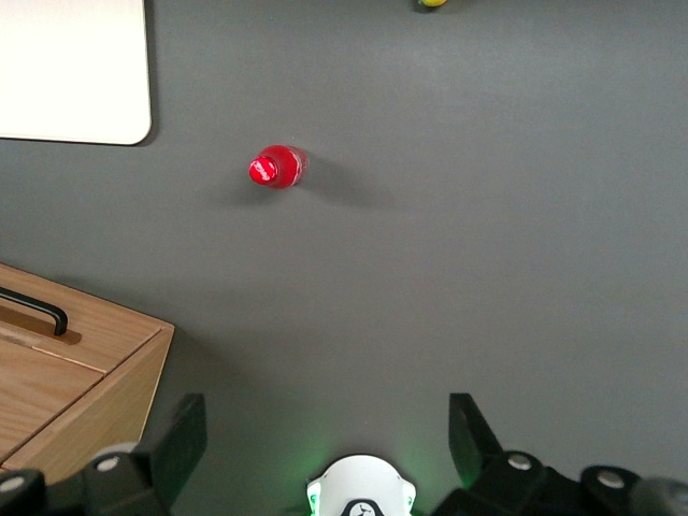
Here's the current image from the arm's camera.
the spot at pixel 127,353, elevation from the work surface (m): 0.10
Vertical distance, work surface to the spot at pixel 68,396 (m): 0.20
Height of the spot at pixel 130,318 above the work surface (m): 0.03
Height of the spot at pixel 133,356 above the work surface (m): 0.10
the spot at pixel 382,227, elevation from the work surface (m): 0.00
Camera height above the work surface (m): 0.60
